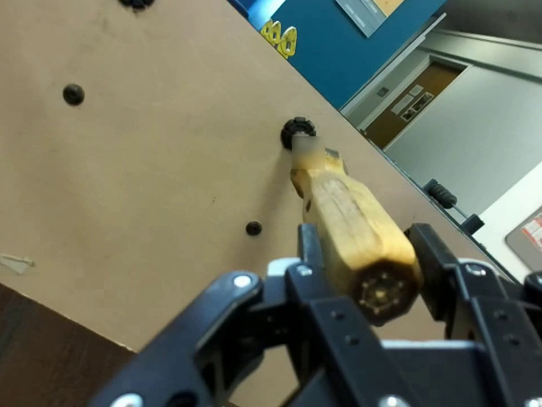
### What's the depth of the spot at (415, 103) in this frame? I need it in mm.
3680 mm

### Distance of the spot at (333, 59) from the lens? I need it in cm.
171.9 cm

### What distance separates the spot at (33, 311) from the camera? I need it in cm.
94.5 cm

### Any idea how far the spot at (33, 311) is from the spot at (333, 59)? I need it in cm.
138.8 cm

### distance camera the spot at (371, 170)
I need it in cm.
33.1 cm

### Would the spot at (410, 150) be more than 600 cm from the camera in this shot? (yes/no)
No

